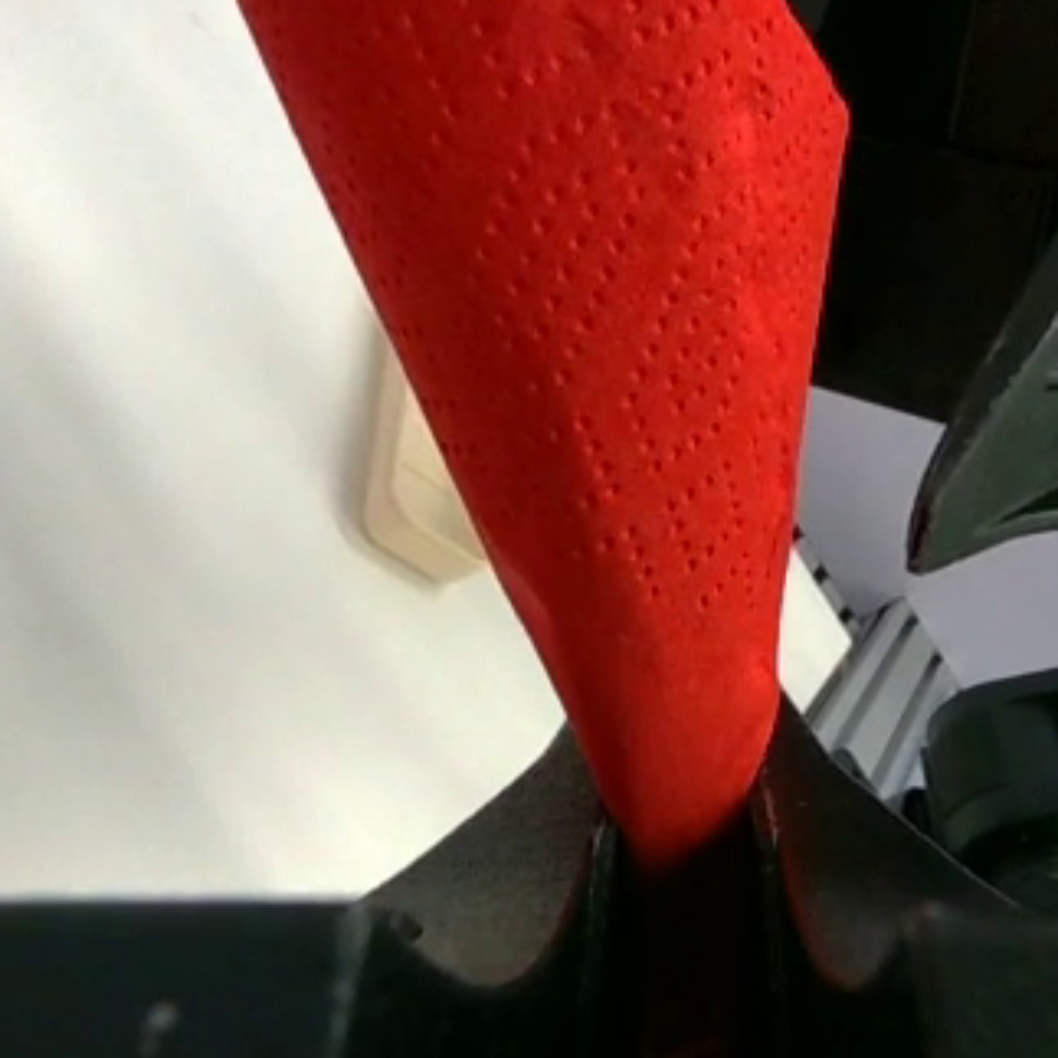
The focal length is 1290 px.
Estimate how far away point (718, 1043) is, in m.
0.104
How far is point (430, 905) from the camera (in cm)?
7.9
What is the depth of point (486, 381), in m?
0.085
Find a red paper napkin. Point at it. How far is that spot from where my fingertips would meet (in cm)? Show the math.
Where the fingertips would meet: pixel (681, 686), depth ≈ 14.9 cm
Red paper napkin: pixel (565, 113), depth ≈ 7.7 cm
Forward = object depth − fingertip depth = 7.7 − 14.9 = -7.2 cm
Right of the fingertips ≈ -0.5 cm
Down from the fingertips ≈ -4.3 cm
Distance = √(forward² + right² + down²) = √((-7.2)² + (-0.5)² + (-4.3)²) = 8.4 cm
